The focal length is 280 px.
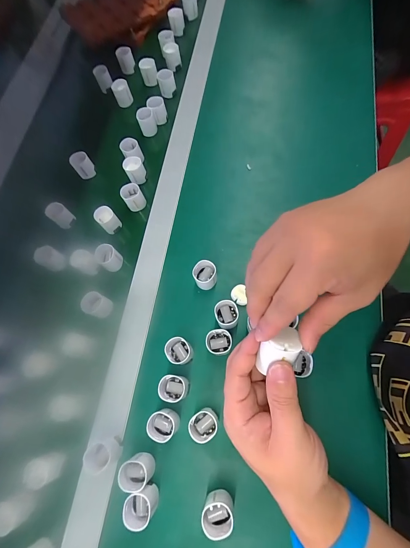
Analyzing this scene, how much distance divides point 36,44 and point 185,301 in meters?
1.481

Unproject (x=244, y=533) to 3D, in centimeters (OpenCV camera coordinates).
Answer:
(4.1, 26.9, 28.8)

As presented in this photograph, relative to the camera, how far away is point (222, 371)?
35.2cm

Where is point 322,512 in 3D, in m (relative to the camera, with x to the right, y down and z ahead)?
(0.090, 0.182, 0.211)

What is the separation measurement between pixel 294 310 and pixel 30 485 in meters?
1.220

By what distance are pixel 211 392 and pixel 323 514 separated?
159 millimetres

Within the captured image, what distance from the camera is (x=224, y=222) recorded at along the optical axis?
1.385ft

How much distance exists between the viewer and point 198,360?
354mm

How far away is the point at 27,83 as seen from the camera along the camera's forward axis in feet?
4.247

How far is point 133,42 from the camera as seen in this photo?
0.588 metres

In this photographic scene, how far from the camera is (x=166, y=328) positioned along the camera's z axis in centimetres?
37.6

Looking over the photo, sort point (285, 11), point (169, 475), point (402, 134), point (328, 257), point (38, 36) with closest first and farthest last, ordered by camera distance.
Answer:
point (328, 257) < point (169, 475) < point (285, 11) < point (402, 134) < point (38, 36)

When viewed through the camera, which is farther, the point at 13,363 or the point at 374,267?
the point at 13,363

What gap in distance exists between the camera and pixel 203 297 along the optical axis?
38.0 cm

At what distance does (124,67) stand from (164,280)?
18.30 inches

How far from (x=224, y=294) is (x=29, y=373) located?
3.116 ft

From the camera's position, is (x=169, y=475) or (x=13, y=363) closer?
(x=169, y=475)

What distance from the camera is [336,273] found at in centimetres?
16.9

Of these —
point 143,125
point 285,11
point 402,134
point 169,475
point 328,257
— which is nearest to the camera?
point 328,257

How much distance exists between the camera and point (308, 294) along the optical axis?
177mm

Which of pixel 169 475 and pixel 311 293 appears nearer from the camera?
pixel 311 293

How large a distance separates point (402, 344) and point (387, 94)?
870mm

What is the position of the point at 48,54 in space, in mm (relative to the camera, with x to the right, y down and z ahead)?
(-706, -987, 1247)
